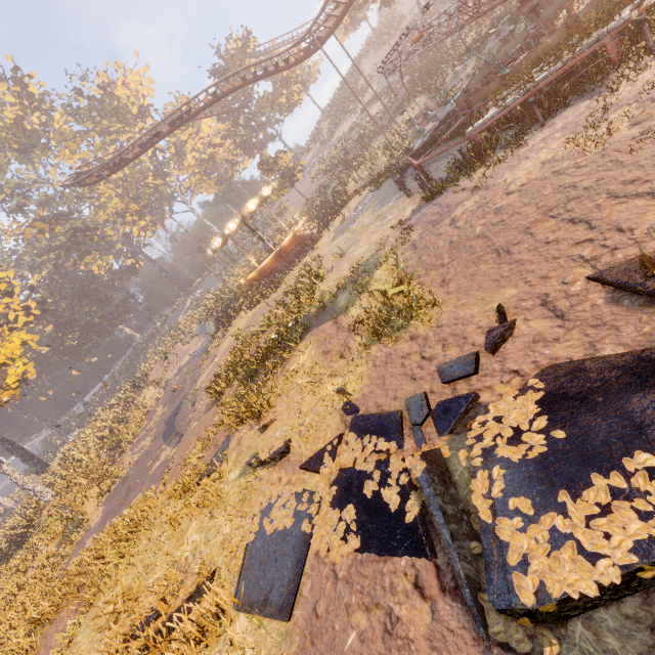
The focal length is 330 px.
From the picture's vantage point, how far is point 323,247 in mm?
19469

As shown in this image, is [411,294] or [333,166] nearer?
[411,294]

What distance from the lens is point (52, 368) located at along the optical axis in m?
65.2

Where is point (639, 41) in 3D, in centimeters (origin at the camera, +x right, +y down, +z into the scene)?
(682, -626, 717)

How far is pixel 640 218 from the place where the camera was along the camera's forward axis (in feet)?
14.3

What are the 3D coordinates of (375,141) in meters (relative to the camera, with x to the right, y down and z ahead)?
(4.82, -18.81, 33.16)

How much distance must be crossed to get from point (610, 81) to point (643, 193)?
4.69 meters

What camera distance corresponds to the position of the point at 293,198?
171 feet

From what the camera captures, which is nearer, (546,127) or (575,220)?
(575,220)

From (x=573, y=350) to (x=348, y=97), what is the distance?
66.2m

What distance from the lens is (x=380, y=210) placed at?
15.6 m

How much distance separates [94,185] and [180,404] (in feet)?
153

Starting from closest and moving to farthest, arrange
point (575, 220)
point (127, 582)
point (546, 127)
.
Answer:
point (575, 220) < point (127, 582) < point (546, 127)

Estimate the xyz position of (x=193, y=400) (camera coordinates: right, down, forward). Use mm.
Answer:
(-7086, 3882, 17375)

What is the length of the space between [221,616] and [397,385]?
13.6 feet

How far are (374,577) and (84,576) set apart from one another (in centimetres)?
1027

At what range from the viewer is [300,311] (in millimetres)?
12133

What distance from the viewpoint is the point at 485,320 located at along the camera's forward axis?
17.1ft

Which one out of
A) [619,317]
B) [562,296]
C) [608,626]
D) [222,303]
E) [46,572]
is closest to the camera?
[608,626]

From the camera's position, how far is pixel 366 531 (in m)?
4.04

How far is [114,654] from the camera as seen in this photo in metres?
5.31

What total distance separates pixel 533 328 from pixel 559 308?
0.40m

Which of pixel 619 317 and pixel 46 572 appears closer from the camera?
pixel 619 317
